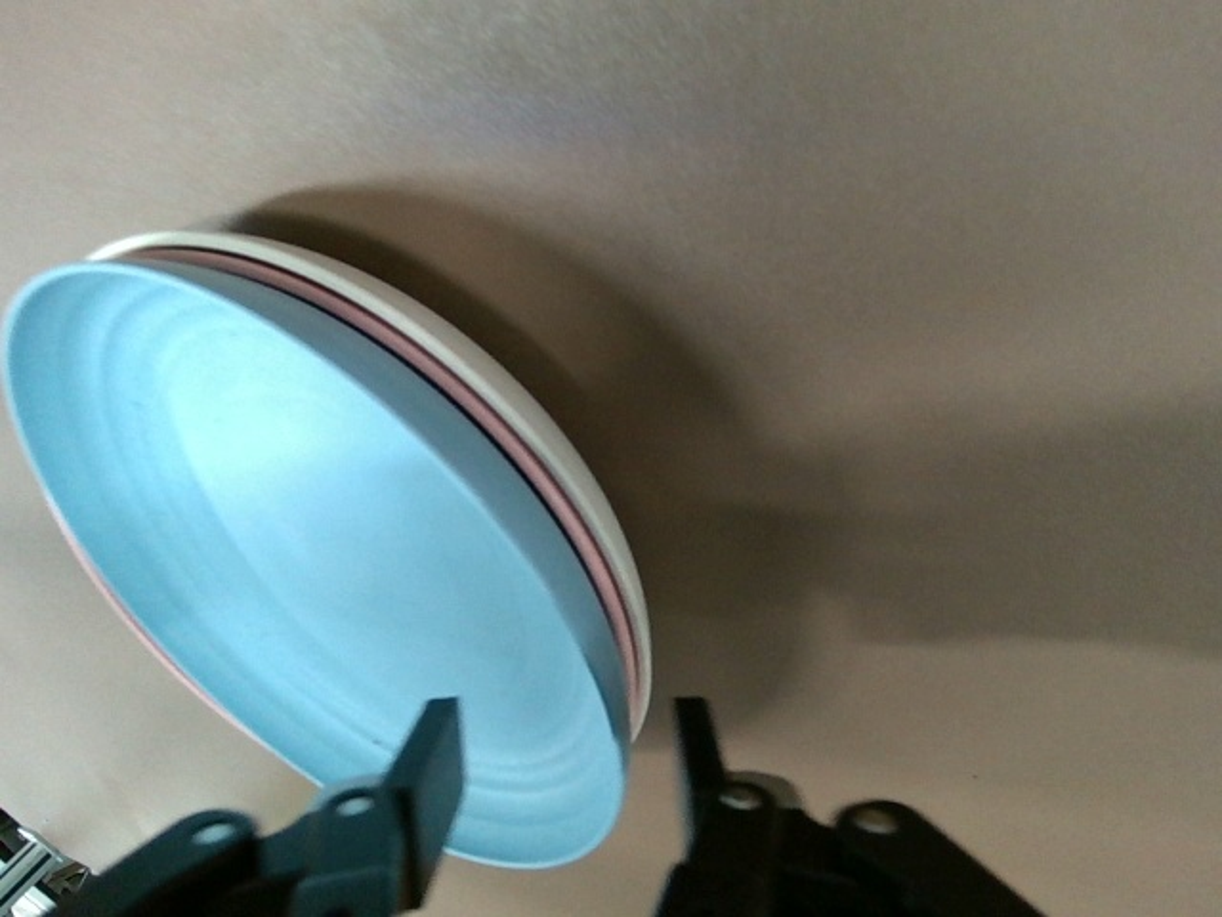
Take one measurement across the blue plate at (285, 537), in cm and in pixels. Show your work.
Actual size: about 17.5 cm
Edge pixels: (33, 282), (618, 809)
Apparent size = sqrt((618 - 33)^2 + (809 - 282)^2) = 787 px
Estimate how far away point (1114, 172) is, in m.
0.110
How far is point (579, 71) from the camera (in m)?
0.132
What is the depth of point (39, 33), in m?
0.173
